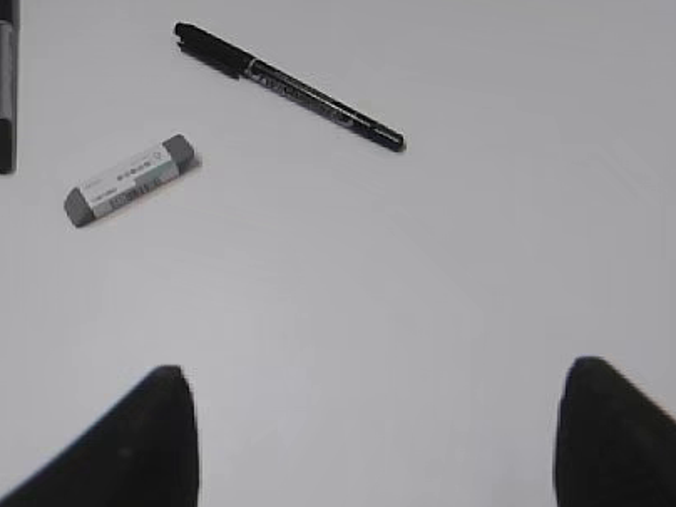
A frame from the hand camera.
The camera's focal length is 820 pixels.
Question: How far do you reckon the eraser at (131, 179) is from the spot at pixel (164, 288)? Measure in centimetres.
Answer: Just about 5.6 cm.

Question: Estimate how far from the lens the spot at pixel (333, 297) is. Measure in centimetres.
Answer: 37.0 cm from the camera.

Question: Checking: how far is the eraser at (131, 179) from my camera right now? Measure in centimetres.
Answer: Maybe 39.3 cm.

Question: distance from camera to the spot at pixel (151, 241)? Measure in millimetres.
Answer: It's about 388 mm away.

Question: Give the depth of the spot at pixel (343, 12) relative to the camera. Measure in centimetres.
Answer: It's roughly 45.0 cm from the lens.

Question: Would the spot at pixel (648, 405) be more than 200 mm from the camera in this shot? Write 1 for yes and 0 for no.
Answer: 0

